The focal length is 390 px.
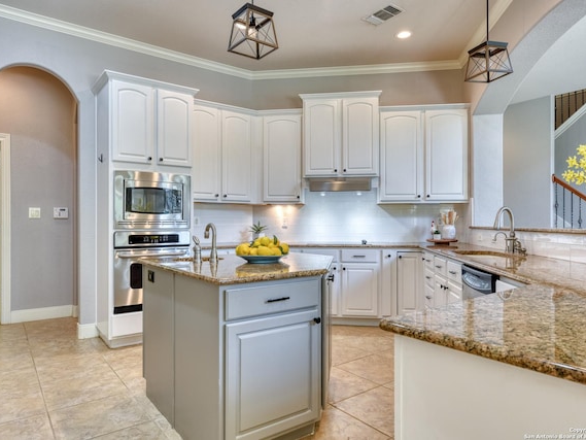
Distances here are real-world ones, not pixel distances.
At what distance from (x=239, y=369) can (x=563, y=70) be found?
4908 millimetres

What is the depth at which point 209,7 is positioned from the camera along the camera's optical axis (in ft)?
11.3

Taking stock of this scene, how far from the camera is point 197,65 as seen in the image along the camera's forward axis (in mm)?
4550

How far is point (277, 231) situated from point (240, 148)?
1.13m

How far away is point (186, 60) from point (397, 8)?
237 cm

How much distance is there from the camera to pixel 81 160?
3.69 meters

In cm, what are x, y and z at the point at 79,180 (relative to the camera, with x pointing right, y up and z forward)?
(-206, 38, 367)

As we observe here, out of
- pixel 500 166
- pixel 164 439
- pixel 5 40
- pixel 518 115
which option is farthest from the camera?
pixel 518 115

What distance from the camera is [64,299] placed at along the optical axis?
446 centimetres

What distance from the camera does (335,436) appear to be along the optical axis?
2.08 meters

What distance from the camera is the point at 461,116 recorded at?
14.3ft

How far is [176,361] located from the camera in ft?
6.75

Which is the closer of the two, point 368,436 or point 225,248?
point 368,436

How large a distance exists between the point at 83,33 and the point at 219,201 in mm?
2136

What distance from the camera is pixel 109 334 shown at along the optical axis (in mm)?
3371

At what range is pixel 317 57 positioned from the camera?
449 centimetres

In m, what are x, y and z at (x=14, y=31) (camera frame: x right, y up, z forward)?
(-2.52, 1.71, 3.44)

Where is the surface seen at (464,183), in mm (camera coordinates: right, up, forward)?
(1920, 404, 4368)

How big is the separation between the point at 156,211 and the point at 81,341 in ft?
4.59

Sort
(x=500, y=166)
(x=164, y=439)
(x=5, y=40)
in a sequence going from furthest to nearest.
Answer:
(x=500, y=166), (x=5, y=40), (x=164, y=439)

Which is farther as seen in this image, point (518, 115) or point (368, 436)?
point (518, 115)

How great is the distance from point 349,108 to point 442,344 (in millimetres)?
3867

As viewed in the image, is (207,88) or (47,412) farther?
(207,88)
